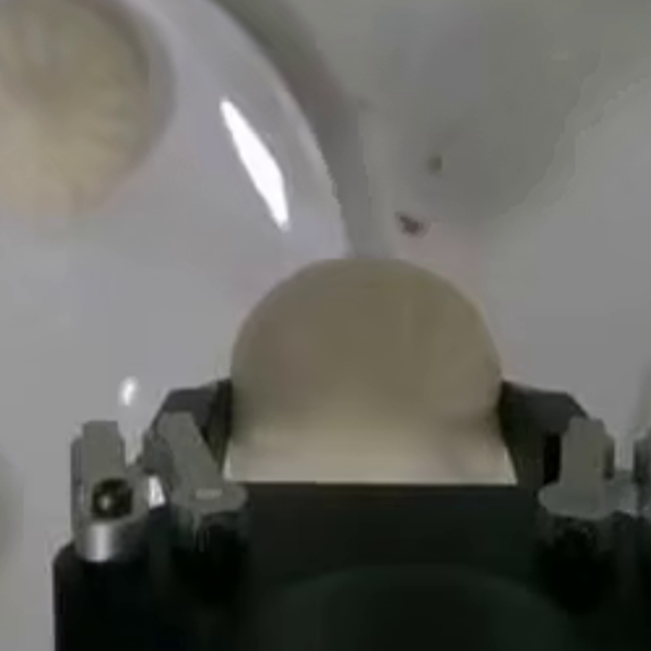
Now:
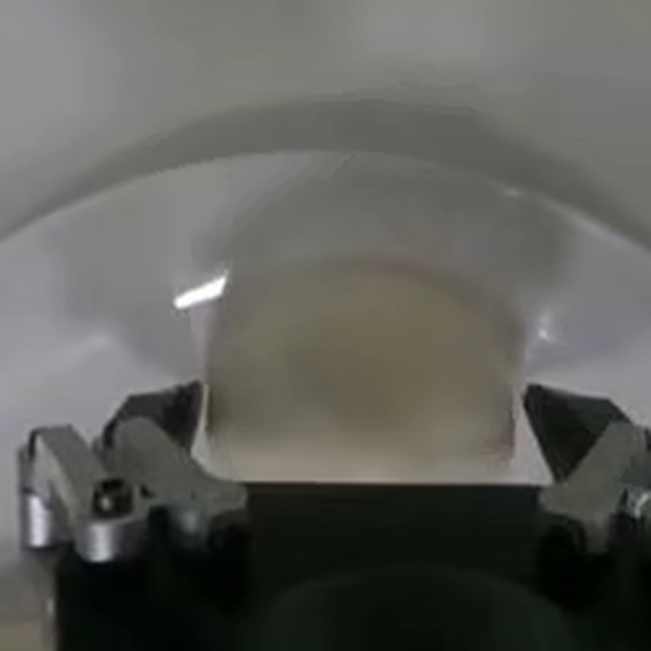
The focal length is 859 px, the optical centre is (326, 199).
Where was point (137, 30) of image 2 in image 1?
out of view
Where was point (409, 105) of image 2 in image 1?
out of view
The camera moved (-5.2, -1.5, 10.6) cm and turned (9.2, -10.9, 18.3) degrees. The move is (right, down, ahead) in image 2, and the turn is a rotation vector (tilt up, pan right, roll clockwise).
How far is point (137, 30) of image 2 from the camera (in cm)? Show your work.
Same point in image 1: out of view, so can't triangulate
Depth ~ 25.8 cm
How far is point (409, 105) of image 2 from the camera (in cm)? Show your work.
Same point in image 1: out of view, so can't triangulate
Depth ~ 26.2 cm
